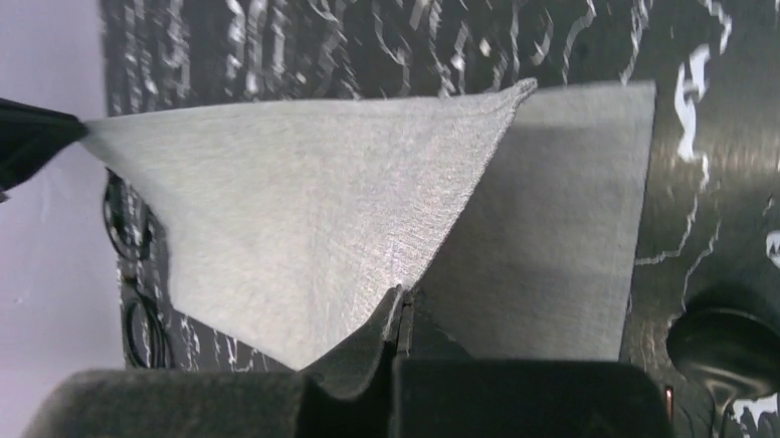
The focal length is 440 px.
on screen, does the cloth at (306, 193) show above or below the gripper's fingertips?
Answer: above
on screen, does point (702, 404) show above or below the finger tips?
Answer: below
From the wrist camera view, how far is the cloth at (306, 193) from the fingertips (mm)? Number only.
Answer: 252
